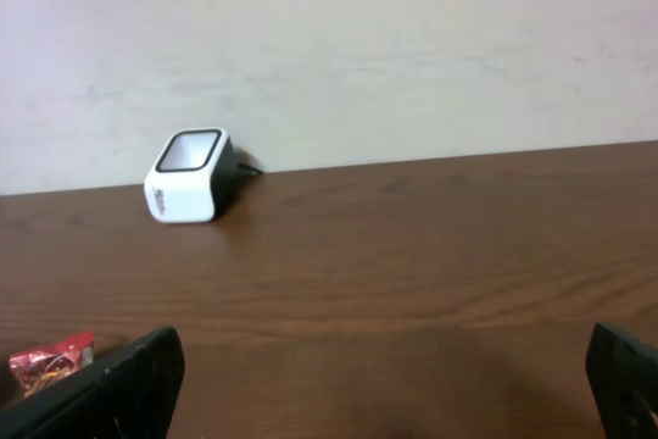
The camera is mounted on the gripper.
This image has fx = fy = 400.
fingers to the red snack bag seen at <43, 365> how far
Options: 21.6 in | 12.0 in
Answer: 12.0 in
